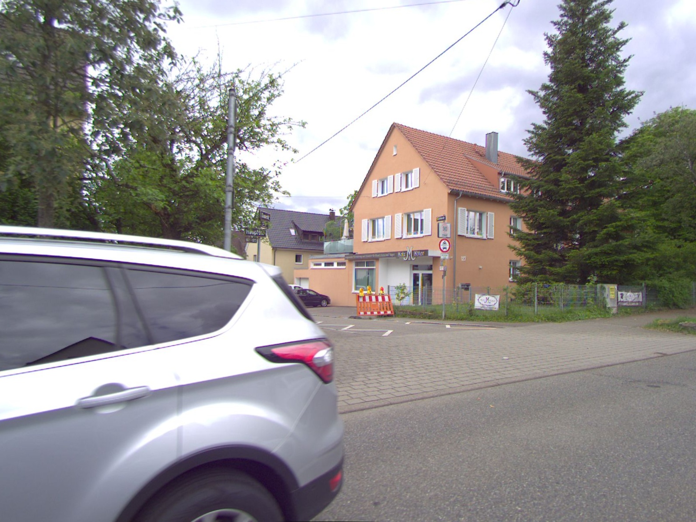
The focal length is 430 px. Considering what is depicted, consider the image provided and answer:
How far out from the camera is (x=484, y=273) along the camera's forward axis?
2786 centimetres

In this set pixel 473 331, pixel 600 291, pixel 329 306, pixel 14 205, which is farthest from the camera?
pixel 600 291

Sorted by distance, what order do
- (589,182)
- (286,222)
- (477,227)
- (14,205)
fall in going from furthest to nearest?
(286,222)
(477,227)
(589,182)
(14,205)

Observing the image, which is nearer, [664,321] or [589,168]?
[664,321]

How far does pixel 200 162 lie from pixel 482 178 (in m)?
23.2

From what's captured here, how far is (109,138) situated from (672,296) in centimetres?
2293

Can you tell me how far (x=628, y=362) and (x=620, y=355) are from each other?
2.19 ft

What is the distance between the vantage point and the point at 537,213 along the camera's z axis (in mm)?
21313

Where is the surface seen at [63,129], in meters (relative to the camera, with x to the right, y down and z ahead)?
(-3.00, -1.33, 4.40)

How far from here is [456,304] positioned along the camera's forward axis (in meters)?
19.9

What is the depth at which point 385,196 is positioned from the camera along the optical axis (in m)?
30.6

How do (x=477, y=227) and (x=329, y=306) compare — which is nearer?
(x=329, y=306)

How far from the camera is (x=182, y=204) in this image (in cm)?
849

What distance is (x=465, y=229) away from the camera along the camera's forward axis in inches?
1073

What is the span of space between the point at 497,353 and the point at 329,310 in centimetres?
707

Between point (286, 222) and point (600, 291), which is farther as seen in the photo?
point (286, 222)

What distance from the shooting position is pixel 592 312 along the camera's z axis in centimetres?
1605

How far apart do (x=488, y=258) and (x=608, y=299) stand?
11.2m

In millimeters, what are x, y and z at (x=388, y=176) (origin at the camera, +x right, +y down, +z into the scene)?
(2824, -5715, 30256)

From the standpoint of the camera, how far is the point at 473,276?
27240 mm

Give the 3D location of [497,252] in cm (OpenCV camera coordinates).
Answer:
(984, -54, 2862)

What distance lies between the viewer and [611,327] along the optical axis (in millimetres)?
12655

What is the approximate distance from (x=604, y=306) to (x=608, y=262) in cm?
308
